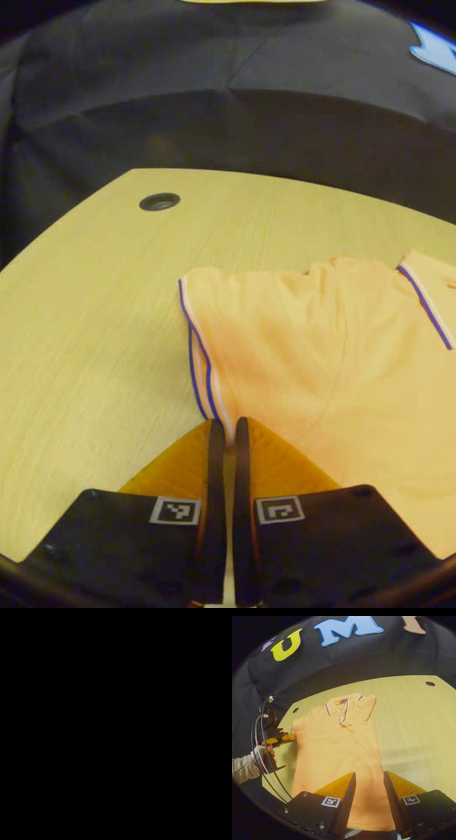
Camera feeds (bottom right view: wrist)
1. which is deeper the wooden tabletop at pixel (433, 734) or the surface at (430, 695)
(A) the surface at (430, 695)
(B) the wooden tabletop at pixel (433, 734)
(A)
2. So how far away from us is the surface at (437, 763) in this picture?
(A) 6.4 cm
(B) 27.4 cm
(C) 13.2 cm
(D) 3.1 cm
(C)
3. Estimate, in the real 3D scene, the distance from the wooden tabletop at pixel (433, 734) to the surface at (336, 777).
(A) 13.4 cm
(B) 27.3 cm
(B)
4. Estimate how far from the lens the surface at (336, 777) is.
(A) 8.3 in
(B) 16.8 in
(A)
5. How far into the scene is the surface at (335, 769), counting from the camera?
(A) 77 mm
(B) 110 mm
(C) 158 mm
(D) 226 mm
(D)
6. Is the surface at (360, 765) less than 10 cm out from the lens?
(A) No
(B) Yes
(A)
